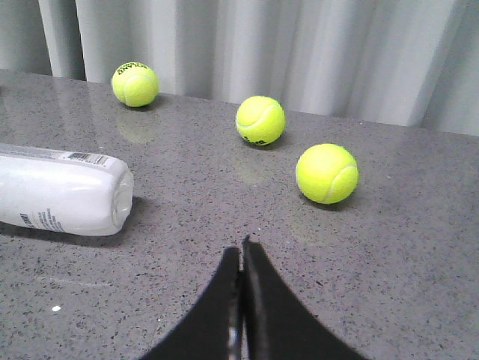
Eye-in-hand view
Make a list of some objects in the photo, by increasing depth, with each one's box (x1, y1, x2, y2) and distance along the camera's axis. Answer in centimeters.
- white bottle: [0, 143, 133, 236]; 30.1 cm
- yellow tennis ball: [296, 143, 359, 204]; 38.3 cm
- yellow tennis ball: [236, 96, 286, 146]; 47.7 cm
- yellow tennis ball: [112, 62, 159, 107]; 53.6 cm

